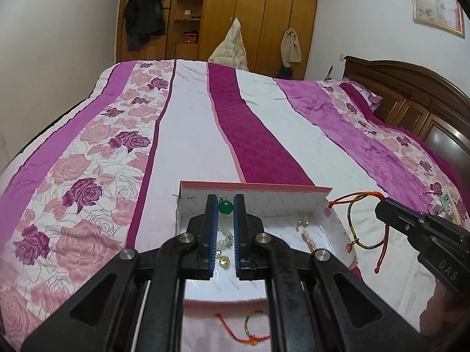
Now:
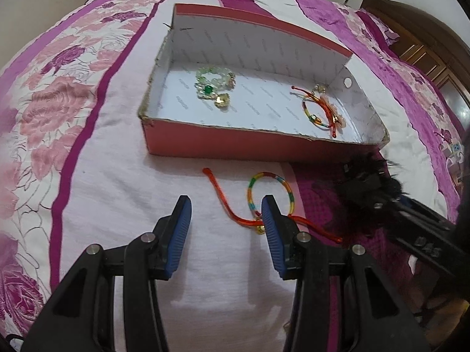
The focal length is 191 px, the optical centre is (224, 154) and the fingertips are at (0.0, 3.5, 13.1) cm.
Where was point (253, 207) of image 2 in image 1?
[248, 333]
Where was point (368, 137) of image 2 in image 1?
[341, 258]
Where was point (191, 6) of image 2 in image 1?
[194, 183]
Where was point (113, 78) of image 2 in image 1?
[137, 238]
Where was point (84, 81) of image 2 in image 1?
[112, 235]
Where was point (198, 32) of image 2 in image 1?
[201, 198]
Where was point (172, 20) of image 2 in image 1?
[179, 192]
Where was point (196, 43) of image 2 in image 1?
[200, 205]
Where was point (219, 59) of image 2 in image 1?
[219, 214]
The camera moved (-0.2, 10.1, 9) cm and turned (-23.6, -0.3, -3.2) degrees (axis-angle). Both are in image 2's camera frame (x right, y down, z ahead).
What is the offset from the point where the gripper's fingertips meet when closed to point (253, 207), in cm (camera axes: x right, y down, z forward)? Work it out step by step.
Match in image 1: (248, 333)
Lens distortion: too large to triangulate
Depth ≈ 14.4 cm
Right of the camera = (x - centre x) · depth / focal length = (253 - 224) · 14.4 / 191 = 2.2 cm
Down from the camera = (y - centre y) · depth / focal length = (207 - 154) · 14.4 / 191 = 4.0 cm
From the fingertips = (right, down, depth) - fingertips = (2.2, 4.0, 14.4) - (0.0, 3.5, 13.1) = (2.2, 0.5, 1.3) cm
If I closed now, would that point be between the fingertips? maybe
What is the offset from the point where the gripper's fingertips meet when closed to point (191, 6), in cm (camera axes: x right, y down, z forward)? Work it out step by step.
Match in image 1: (194, 183)
Lens distortion: too large to triangulate
Depth ≈ 17.0 cm
Right of the camera ≈ -3.9 cm
Down from the camera ≈ -17.3 cm
From the fingertips = (right, down, depth) - fingertips = (-3.9, -17.3, 17.0) - (0.0, 3.5, 13.1) = (-3.9, -20.8, 3.9) cm
If I closed now, would that point be between the fingertips? no
